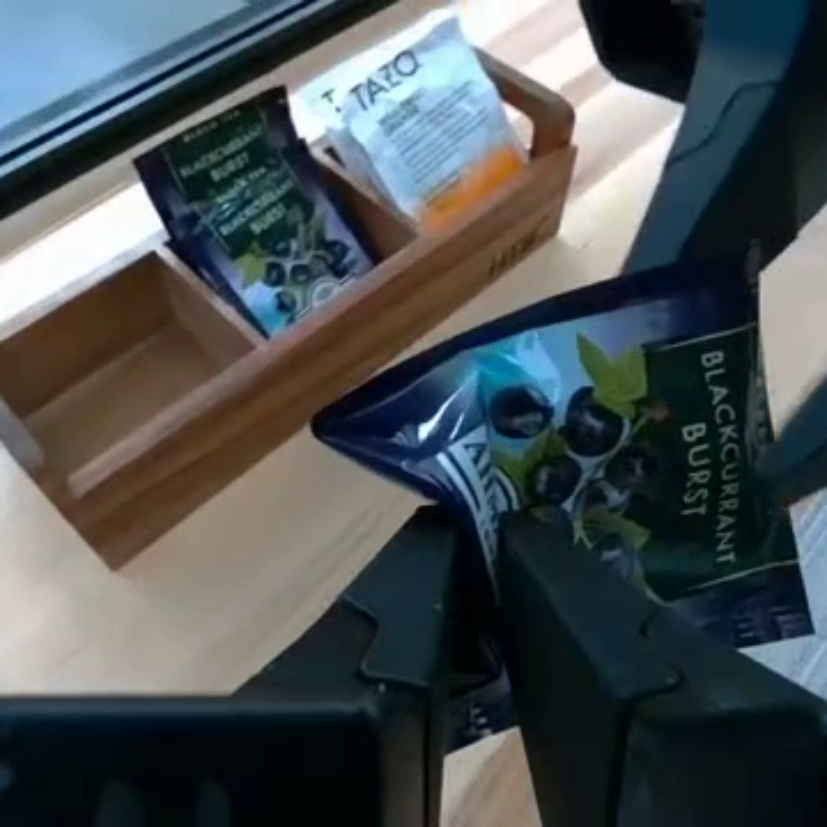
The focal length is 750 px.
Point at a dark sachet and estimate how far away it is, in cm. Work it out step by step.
Position in the image: (267, 240)
Endpoints: (182, 258), (321, 182)
Apparent span = sqrt((321 - 182)^2 + (258 - 182)^2) = 158 px
Actual span: about 6.1 cm
Depth = focal length * actual span / apparent span = 750 * 6.1 / 158 = 29.0 cm
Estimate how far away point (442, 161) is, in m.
0.297
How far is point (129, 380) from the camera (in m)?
0.294
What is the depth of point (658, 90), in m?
0.184
